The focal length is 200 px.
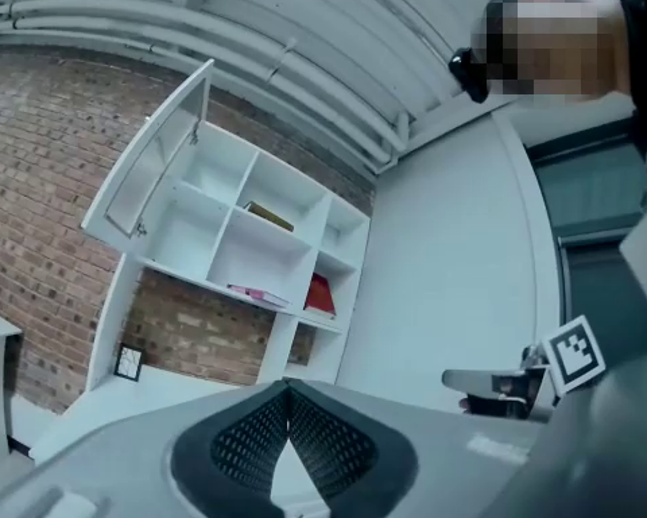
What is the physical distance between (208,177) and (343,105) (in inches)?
45.48

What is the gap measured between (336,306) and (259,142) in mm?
1139

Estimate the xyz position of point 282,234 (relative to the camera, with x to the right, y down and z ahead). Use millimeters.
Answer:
(-179, -112, 885)

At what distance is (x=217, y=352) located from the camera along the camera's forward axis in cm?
87.2

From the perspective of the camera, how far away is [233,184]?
39.02 inches

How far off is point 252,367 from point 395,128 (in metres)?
2.016

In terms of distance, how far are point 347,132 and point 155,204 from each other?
4.099 ft

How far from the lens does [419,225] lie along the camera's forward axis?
1299 mm

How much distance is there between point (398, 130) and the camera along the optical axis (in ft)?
4.663

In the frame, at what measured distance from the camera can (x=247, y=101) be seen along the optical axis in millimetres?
1211

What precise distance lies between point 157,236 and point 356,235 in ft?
3.419

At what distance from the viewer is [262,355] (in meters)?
1.005

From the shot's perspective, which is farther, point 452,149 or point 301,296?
point 452,149

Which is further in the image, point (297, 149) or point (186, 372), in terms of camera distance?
point (297, 149)

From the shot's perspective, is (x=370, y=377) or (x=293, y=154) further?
(x=293, y=154)

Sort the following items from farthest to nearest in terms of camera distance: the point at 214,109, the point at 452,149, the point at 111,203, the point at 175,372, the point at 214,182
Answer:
1. the point at 452,149
2. the point at 214,109
3. the point at 214,182
4. the point at 175,372
5. the point at 111,203

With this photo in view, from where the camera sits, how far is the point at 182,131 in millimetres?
554

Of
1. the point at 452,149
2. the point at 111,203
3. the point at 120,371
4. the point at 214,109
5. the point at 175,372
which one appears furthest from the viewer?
the point at 452,149

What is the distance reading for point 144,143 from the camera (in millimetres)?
366

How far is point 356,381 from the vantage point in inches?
46.33

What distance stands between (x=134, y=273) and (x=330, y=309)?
91.8cm

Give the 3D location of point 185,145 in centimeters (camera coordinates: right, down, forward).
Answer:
(-52.0, -46.5, 64.0)

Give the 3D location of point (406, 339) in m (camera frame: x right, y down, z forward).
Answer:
(0.472, 0.436, 1.065)
